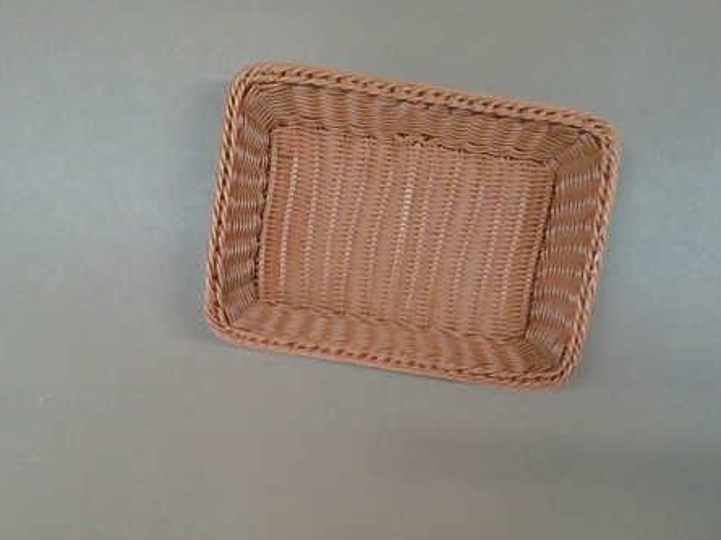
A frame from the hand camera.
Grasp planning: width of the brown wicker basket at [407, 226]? approx. 24.3 centimeters
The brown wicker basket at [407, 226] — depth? approx. 60.8 centimeters
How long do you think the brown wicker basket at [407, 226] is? approx. 34.2 centimeters
